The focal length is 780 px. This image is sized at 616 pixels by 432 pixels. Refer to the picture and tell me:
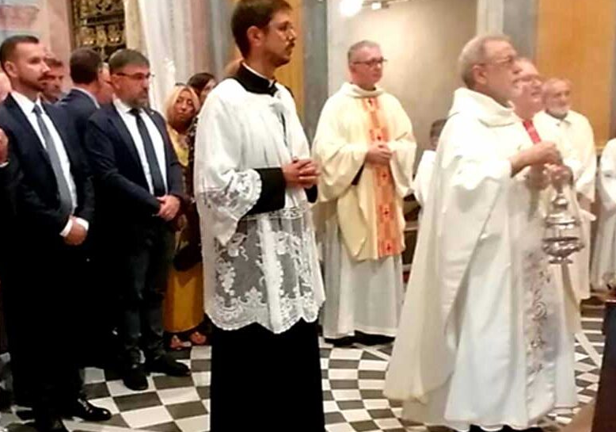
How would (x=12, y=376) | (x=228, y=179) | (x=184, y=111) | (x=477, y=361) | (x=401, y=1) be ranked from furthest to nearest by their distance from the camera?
(x=401, y=1) → (x=184, y=111) → (x=12, y=376) → (x=477, y=361) → (x=228, y=179)

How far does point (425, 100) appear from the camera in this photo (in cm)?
886

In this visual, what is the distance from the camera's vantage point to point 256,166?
2.93 m

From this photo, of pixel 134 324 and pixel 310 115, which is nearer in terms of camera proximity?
pixel 134 324

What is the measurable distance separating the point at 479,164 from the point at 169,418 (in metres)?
1.98

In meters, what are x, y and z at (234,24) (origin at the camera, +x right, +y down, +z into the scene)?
(-0.27, -0.72, 2.94)

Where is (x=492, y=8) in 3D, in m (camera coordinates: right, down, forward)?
(1.56, -1.75, 6.49)

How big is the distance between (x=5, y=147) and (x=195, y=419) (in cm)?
158

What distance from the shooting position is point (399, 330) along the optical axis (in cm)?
374

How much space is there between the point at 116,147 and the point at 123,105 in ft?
0.80

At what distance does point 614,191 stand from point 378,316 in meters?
2.03

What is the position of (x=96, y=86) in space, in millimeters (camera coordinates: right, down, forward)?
(-1227, -751, 4611)

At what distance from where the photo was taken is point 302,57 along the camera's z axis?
20.8 feet

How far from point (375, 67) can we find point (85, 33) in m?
2.74

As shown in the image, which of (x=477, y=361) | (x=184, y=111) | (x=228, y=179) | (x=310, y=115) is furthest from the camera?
(x=310, y=115)

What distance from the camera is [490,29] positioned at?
258 inches

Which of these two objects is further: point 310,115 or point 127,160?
point 310,115

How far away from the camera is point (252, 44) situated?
2.91 metres

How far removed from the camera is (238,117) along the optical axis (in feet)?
9.46

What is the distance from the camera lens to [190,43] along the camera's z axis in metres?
6.10

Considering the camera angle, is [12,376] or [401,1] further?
[401,1]

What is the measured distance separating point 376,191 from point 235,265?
6.88 feet

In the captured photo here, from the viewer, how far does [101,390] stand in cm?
432
